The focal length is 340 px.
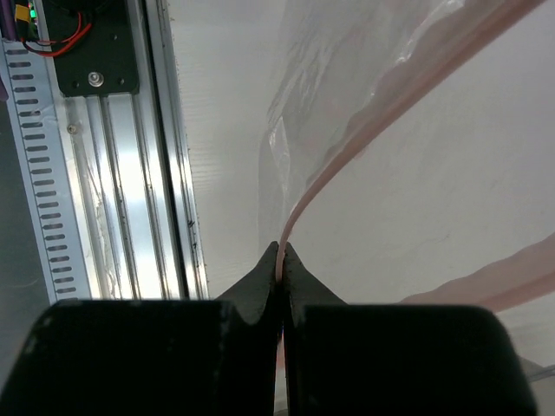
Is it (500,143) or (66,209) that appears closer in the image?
(66,209)

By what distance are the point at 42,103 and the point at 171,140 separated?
0.398 feet

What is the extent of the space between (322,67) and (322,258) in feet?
0.694

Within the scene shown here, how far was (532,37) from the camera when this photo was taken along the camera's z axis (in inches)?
15.18

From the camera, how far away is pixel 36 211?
0.334 metres

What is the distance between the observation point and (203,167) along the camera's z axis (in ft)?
1.164

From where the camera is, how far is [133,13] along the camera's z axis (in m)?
0.314

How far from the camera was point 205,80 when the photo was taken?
0.341 m

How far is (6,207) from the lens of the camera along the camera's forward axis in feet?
1.083

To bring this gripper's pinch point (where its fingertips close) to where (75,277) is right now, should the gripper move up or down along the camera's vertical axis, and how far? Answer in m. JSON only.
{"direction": "down", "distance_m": 0.054}

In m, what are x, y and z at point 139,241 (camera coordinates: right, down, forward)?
(-0.150, 0.033, 0.355)

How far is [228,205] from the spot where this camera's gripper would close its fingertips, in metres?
0.225

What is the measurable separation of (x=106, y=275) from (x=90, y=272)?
1.5 cm

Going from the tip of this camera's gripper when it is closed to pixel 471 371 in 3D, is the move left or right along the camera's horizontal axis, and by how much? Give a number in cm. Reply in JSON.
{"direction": "right", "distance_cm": 1.8}

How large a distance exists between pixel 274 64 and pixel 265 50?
0.052 feet

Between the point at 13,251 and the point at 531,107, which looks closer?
the point at 13,251

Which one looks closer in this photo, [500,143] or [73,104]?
[73,104]

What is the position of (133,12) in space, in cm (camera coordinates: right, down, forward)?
(-13.9, -18.5, 31.4)

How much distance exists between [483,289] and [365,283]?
0.165 metres

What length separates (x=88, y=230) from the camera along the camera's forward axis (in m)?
0.344

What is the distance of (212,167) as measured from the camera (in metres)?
0.356

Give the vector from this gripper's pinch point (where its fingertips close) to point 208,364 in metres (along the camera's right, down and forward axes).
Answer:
(-0.006, -0.002, -0.118)

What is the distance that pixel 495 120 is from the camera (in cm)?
39.9

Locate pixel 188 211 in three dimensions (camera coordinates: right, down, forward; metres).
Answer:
(-0.099, 0.002, 0.360)

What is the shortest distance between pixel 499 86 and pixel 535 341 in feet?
1.144
